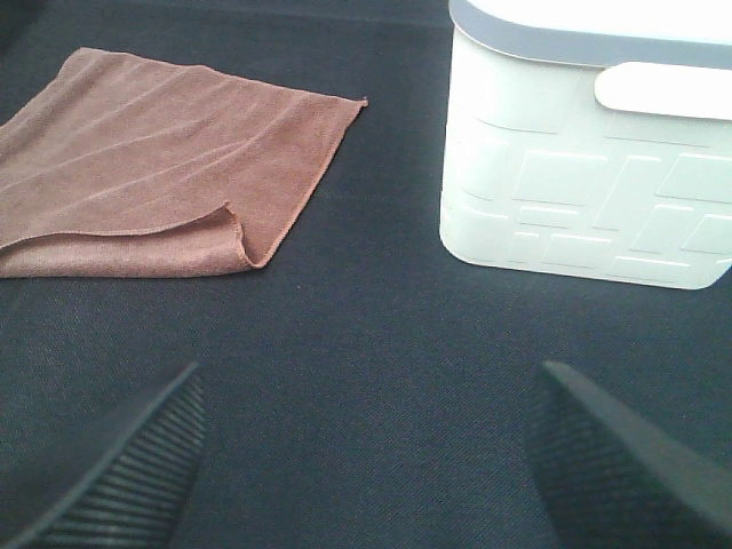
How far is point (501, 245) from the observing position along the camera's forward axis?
38.1 cm

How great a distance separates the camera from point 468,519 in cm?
30.6

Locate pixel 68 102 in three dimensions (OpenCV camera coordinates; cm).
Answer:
(-25.8, -13.2, 50.0)

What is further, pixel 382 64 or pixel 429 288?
pixel 382 64

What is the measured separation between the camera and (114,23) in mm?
577

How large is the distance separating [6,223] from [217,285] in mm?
166

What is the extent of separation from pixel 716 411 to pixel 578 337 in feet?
0.286

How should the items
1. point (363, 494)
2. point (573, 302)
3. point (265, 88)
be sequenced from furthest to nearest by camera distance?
point (265, 88) > point (573, 302) > point (363, 494)

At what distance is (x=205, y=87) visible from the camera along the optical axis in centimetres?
51.9

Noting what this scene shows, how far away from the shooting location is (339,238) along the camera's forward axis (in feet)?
1.376

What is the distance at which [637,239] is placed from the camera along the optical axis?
0.358 metres

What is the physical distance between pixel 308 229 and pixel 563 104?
0.207m

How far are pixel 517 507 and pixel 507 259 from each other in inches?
6.21

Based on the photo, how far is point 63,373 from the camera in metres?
0.351

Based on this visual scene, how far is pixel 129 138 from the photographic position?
475mm

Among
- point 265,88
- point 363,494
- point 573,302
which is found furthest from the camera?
point 265,88

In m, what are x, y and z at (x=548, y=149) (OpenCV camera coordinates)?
(0.097, -0.056, 0.305)

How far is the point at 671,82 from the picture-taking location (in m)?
0.255

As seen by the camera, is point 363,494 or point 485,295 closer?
point 363,494

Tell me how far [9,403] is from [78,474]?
0.321 metres

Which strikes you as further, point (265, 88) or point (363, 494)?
point (265, 88)

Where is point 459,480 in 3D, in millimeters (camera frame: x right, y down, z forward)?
(51, 125, 318)

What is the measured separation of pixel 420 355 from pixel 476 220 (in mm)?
93
